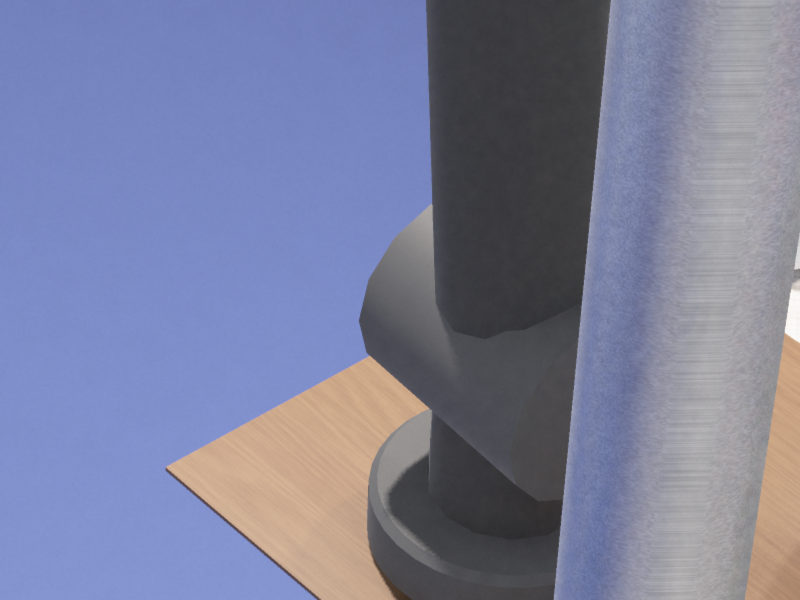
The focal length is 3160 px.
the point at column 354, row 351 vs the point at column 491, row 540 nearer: the point at column 491, row 540
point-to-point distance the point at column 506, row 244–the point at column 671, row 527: 41 cm
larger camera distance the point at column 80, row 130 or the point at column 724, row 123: the point at column 80, row 130
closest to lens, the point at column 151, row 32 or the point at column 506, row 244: the point at column 506, row 244
